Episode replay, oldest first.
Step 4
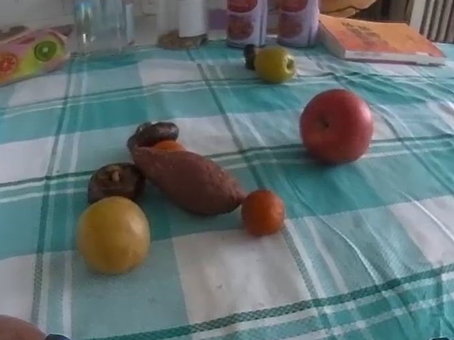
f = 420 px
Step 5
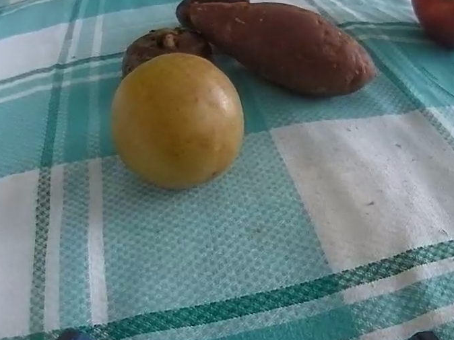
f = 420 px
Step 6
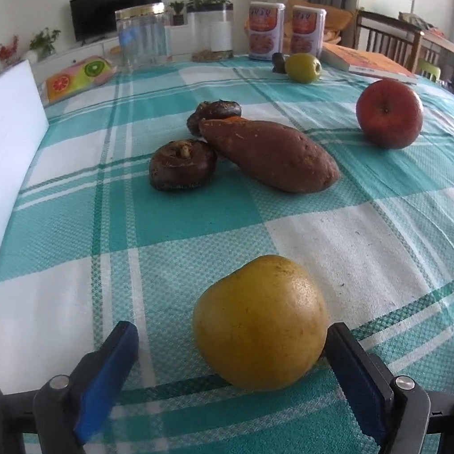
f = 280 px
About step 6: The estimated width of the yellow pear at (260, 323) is 4.7 centimetres.
